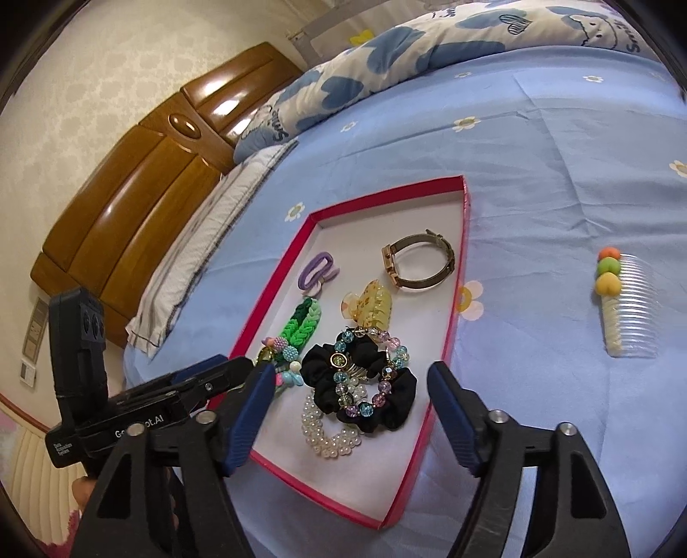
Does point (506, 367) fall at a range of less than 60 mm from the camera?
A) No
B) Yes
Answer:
A
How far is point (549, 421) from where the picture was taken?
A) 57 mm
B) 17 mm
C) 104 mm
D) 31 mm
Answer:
C
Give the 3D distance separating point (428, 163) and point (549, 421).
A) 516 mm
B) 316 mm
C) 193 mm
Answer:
B
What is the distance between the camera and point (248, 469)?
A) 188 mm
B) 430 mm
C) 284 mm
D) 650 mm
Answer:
A
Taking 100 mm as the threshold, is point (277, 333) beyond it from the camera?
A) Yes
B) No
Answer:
A
